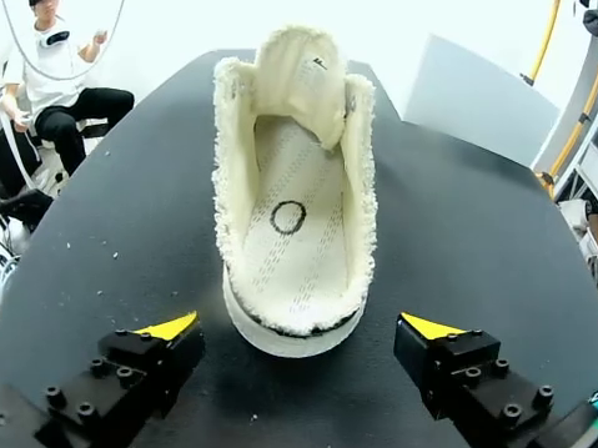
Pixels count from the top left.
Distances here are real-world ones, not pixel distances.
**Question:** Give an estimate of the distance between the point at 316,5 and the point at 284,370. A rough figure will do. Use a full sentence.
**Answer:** The vector from the point at 316,5 to the point at 284,370 has a length of 151 centimeters.

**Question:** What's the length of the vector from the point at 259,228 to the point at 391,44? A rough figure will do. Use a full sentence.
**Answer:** distance from the point at 259,228 to the point at 391,44 is roughly 46 centimeters

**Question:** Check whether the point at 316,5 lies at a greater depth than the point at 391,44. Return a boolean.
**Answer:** True

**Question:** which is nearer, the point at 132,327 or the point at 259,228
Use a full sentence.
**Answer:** Between the point at 132,327 and the point at 259,228, the lens is nearest to the point at 132,327.

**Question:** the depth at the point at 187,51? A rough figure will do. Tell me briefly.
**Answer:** The depth at the point at 187,51 is 121 centimeters.

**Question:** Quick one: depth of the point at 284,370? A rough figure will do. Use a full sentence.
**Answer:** Relative to the camera, the point at 284,370 sits at a depth of 12 centimeters.

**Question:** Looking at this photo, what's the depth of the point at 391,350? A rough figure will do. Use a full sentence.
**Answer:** As far as I can tell, the point at 391,350 is 13 centimeters from the camera.

